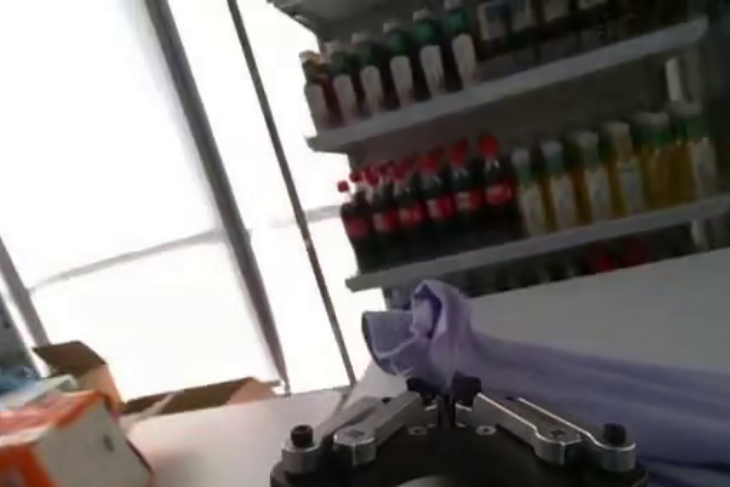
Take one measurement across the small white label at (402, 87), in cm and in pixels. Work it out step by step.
Actual span ≈ 10.6 cm
Edge pixels: (399, 56), (405, 104)
Span in the image = sqrt((405 - 399)^2 + (104 - 56)^2) = 48 px
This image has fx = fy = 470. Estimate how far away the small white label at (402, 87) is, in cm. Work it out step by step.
Depth = focal length * actual span / span in the image = 470 * 10.6 / 48 = 103.8 cm
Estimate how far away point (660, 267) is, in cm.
52.8
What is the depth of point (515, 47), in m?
1.04
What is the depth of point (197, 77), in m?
1.84
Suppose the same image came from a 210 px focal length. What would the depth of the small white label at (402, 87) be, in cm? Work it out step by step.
Depth = focal length * actual span / span in the image = 210 * 10.6 / 48 = 46.4 cm
